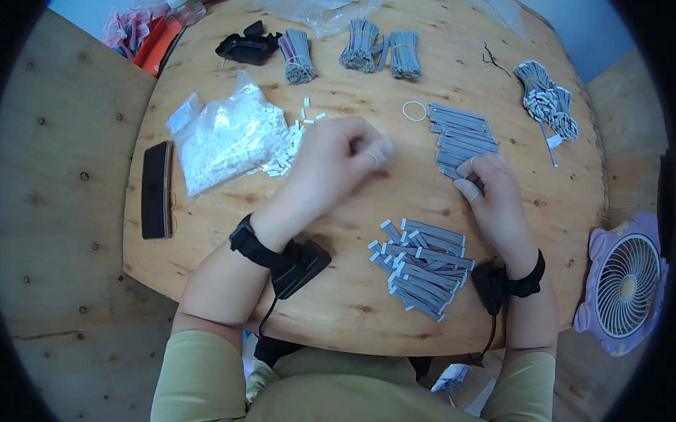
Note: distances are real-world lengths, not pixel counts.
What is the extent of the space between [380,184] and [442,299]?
0.536 ft

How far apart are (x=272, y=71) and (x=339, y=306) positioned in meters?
0.36

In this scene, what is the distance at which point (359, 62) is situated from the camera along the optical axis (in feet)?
0.84

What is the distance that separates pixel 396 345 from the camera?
0.25 metres

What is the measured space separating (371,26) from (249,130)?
0.24 m

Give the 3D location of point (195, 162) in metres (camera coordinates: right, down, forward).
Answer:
(-0.186, -0.064, 0.248)

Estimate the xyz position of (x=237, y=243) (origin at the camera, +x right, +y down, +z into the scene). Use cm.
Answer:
(-8.6, 2.8, 17.8)

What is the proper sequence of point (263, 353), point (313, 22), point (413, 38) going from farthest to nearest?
point (263, 353) → point (313, 22) → point (413, 38)

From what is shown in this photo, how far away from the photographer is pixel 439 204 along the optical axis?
26.2cm

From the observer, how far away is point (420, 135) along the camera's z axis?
0.27 m

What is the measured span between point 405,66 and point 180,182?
0.37 meters

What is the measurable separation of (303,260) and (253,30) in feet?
1.30

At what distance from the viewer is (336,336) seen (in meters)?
0.26

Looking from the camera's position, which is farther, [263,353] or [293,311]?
[263,353]

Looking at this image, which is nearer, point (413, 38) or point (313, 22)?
point (413, 38)

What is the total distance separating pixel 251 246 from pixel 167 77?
44.3 cm

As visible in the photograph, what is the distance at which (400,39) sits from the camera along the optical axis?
9.71 inches

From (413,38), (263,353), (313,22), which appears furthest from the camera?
(263,353)

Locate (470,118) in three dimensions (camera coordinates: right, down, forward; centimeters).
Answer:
(18.4, -12.6, 25.3)

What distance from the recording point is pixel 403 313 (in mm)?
257

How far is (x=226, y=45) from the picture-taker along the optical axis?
0.925 ft

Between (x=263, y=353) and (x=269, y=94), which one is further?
(x=263, y=353)

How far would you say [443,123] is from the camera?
25.6 centimetres
